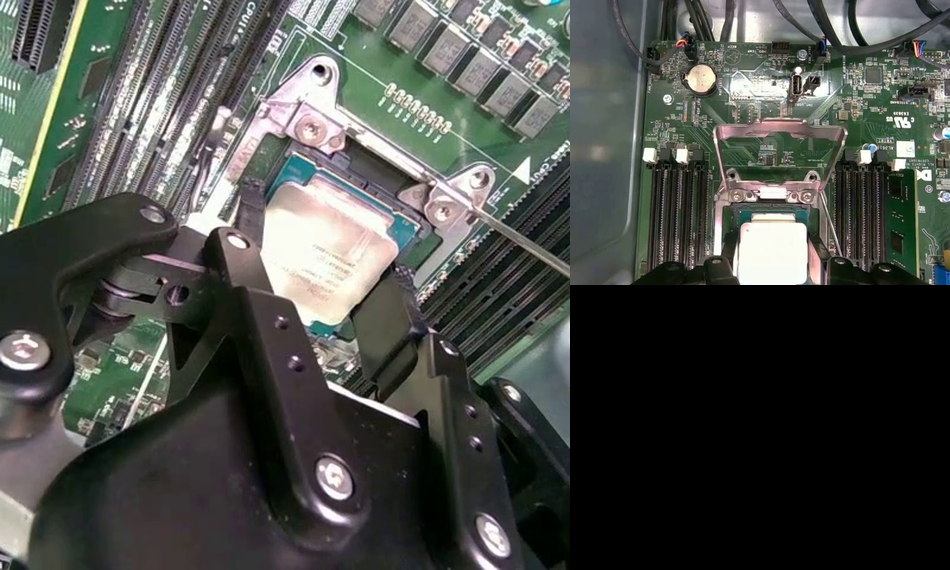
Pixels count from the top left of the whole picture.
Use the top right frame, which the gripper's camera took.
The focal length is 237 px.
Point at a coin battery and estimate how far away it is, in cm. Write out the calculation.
Position in the image: (701, 79)
Endpoints: (691, 67), (710, 94)
Apparent size = sqrt((710 - 691)^2 + (94 - 67)^2) = 33 px
Actual size: about 2.2 cm
Distance from the camera = focal length * actual size / apparent size = 237 * 2.2 / 33 = 15.8 cm
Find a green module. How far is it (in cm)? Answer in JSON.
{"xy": [899, 225], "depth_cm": 14.1}
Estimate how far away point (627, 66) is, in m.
0.146
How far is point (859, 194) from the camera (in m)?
0.158
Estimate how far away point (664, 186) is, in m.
0.158
